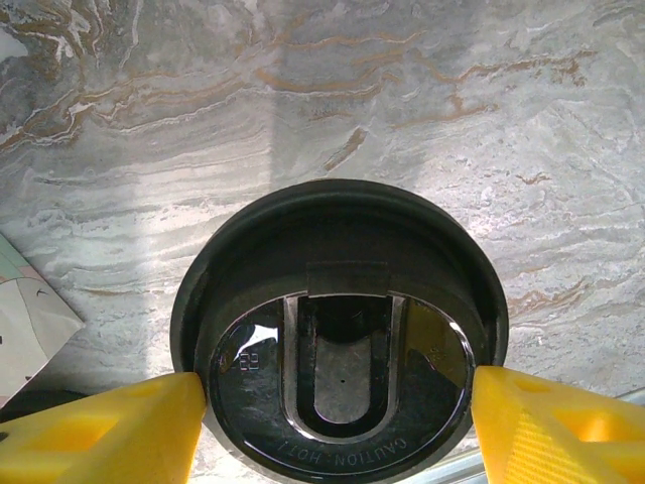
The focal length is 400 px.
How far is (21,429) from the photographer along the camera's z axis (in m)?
0.07

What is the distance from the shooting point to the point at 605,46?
167 mm

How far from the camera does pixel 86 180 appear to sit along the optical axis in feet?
0.58

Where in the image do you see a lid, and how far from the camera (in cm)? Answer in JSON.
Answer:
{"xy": [338, 334], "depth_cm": 8.9}

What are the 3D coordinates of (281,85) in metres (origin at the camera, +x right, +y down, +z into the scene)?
(-0.019, -0.067, 0.167)

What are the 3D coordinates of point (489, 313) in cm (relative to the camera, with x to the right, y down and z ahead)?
(4.0, 1.7, 9.7)

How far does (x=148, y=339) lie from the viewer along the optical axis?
0.20 meters

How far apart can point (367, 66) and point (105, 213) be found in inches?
5.34

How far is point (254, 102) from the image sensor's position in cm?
16.9

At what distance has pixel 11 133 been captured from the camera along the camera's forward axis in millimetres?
169

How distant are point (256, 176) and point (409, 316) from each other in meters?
0.12

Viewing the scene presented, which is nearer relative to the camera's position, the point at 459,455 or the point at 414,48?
the point at 414,48

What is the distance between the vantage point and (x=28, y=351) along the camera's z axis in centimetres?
16.2

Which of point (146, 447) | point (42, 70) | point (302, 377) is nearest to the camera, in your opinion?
point (146, 447)

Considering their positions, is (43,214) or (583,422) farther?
(43,214)

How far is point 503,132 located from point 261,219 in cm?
13.7

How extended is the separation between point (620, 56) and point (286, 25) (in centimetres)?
14.4

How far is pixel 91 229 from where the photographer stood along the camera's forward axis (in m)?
0.18
